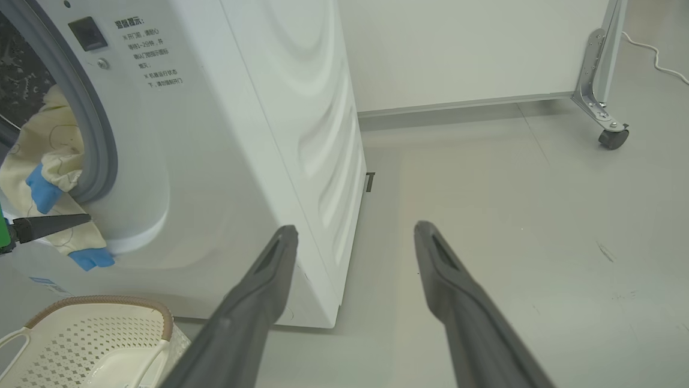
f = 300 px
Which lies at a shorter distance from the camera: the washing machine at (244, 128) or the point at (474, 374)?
The point at (474, 374).
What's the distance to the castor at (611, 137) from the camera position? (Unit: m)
Roughly 0.618 metres.
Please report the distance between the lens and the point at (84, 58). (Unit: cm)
Roughly 22.8 centimetres.
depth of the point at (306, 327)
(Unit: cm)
Roughly 48.0 centimetres.
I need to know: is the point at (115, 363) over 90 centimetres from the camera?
No.
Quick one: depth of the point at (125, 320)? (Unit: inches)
Roughly 18.2 inches.
